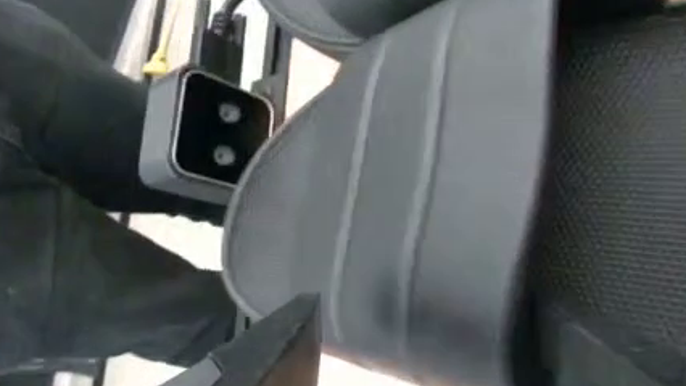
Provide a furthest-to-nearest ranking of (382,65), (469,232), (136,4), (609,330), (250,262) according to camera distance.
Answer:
(136,4) > (250,262) > (382,65) > (469,232) > (609,330)

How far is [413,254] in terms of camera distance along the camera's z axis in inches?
4.39

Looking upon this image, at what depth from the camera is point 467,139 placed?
0.106m

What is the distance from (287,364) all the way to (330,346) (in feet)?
0.208

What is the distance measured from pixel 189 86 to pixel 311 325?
142 mm

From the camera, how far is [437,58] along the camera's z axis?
0.116 m

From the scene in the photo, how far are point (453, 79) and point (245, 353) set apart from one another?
0.233 feet

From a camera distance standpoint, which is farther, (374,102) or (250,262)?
(250,262)

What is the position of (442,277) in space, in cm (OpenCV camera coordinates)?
(2.0, 1.7, 10.5)

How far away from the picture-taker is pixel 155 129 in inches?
8.09

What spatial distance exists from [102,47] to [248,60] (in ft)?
7.110

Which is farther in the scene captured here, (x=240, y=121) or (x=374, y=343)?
(x=240, y=121)

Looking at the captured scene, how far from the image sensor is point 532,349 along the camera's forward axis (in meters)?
0.097

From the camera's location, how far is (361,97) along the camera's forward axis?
14.1cm

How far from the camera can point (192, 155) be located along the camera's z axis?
0.669 ft

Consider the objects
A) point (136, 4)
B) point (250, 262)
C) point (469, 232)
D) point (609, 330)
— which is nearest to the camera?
point (609, 330)

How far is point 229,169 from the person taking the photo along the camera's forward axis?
0.212 meters

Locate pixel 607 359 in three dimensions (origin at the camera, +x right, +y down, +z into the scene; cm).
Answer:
(3.9, 2.4, 7.2)

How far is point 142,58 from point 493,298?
2288 mm

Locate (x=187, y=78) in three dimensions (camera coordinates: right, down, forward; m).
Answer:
(-0.059, -0.044, 0.205)

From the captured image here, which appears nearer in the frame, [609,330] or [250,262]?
[609,330]

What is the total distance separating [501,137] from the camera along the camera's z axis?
0.327 ft

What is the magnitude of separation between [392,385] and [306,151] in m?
0.082
